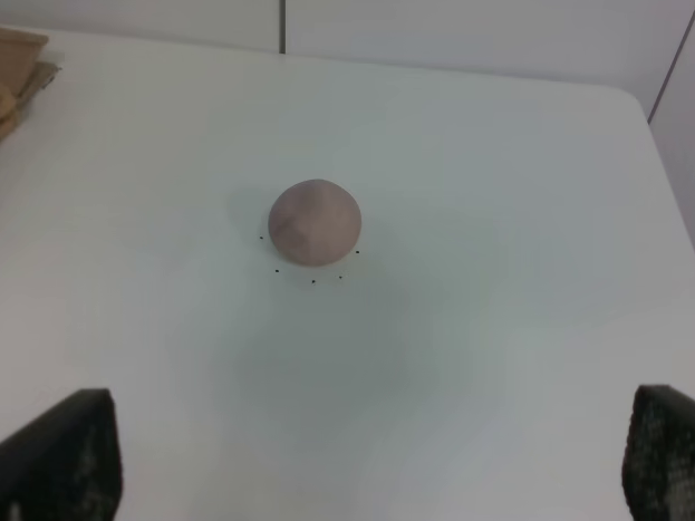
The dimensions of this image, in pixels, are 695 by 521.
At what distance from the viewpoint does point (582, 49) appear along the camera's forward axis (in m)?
0.703

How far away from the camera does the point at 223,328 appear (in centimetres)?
47.1

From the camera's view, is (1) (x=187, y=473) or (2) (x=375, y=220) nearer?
(1) (x=187, y=473)

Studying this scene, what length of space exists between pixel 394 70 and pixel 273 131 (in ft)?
0.536

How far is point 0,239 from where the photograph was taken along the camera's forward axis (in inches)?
20.35

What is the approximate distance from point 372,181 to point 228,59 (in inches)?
9.19

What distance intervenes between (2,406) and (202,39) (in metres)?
0.450

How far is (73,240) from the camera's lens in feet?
1.708

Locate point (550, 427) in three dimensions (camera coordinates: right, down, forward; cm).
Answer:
(12.8, 10.6, 43.2)

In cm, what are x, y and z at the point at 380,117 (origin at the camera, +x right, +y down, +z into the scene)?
(3.2, -13.7, 65.1)

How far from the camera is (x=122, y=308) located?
0.478 meters

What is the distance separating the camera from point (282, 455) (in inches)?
16.11

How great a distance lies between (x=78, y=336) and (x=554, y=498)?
32.0cm

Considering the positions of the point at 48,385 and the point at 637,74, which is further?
the point at 637,74

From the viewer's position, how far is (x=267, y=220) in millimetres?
547

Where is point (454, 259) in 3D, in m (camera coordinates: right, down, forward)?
(0.083, -0.001, 0.528)

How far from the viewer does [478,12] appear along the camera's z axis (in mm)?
685

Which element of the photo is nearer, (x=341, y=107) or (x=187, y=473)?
(x=187, y=473)

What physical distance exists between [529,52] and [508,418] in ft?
1.409

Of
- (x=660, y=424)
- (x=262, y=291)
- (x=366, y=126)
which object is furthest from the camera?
(x=366, y=126)

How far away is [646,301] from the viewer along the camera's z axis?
0.509 m

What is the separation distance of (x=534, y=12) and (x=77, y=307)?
509 millimetres

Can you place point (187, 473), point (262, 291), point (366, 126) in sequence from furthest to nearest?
point (366, 126)
point (262, 291)
point (187, 473)
